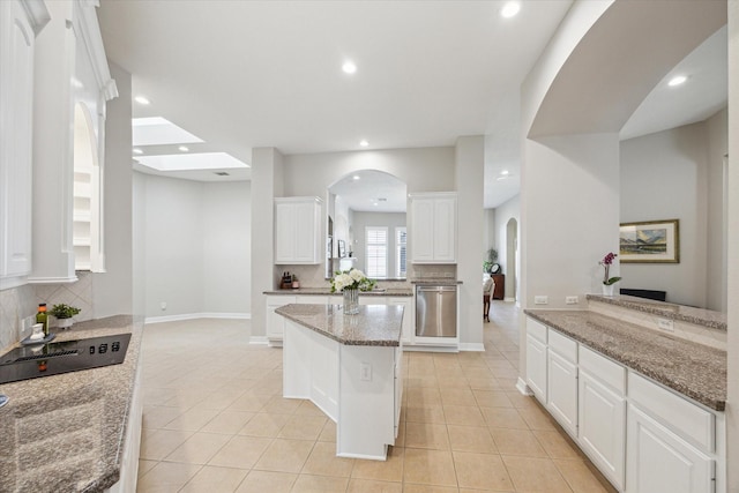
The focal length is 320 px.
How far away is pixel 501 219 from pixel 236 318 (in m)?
8.65

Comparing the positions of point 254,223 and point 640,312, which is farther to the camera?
point 254,223

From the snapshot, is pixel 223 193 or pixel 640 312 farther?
pixel 223 193

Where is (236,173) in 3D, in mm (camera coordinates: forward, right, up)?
(6574, -2782, 1518)

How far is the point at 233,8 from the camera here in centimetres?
230

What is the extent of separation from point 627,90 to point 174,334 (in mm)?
7097

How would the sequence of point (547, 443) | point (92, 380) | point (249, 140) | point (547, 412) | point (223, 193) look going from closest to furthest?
point (92, 380) < point (547, 443) < point (547, 412) < point (249, 140) < point (223, 193)

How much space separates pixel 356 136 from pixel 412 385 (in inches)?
138

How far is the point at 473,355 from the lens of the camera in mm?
4547

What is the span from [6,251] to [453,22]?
2951 mm

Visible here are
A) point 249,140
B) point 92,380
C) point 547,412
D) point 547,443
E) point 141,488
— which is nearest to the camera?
point 92,380

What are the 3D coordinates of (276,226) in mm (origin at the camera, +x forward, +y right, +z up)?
(5246, -1547, 327)

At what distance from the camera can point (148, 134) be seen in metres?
5.08

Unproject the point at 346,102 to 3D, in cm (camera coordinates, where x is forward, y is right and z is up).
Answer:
(371, -27, 170)

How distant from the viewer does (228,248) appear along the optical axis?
280 inches

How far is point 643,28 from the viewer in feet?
6.66

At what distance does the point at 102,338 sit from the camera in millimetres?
2004

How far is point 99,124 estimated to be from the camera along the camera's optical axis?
2.34 meters

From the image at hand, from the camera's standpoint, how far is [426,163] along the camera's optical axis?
522 cm

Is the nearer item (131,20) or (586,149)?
(131,20)

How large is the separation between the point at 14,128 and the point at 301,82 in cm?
248

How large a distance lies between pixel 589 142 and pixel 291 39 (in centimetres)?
295

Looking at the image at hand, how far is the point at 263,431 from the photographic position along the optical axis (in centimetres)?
256
